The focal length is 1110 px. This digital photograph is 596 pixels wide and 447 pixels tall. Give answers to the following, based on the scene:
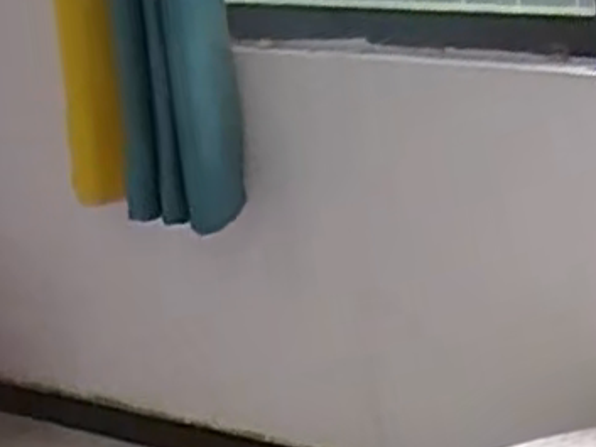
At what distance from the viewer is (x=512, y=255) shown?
219.6 cm

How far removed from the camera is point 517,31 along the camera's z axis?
176.0 centimetres

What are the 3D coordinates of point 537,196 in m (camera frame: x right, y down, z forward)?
(0.447, -0.050, 2.045)

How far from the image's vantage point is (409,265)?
231.6 cm

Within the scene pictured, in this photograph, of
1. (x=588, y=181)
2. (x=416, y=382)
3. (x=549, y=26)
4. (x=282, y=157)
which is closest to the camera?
(x=549, y=26)

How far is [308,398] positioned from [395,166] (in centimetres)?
72.1

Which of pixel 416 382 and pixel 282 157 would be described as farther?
pixel 416 382

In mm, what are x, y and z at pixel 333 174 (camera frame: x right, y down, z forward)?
(71, -97, 2204)

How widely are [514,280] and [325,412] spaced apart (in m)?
0.628

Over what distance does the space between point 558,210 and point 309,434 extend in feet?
3.001

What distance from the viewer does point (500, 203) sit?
6.874 ft

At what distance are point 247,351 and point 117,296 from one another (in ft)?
1.051

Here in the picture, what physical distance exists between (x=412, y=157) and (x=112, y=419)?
96.0 centimetres

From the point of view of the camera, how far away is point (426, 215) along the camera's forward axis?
2.205 metres

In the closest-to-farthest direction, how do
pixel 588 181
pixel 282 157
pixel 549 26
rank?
pixel 549 26
pixel 588 181
pixel 282 157

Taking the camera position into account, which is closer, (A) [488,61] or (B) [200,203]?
(A) [488,61]

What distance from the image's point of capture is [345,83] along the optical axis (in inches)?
79.66

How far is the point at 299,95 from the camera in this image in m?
2.095

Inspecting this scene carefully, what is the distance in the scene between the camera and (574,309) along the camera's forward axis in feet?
7.292

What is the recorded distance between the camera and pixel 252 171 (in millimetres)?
2307

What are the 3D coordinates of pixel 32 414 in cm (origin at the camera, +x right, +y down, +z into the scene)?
(-60.5, 43.8, 261.4)

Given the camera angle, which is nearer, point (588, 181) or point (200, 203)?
point (588, 181)

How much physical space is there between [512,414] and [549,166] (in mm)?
721
